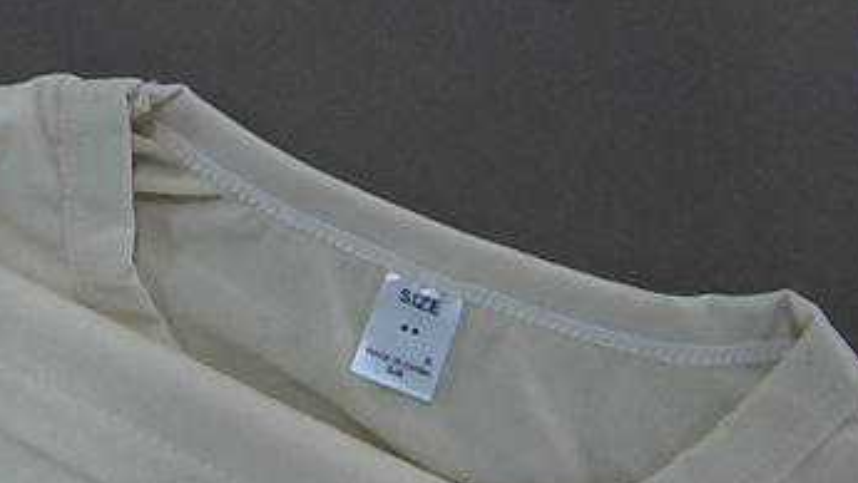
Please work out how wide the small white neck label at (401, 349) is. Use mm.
roughly 20mm

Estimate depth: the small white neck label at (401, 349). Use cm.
It's 28cm away.

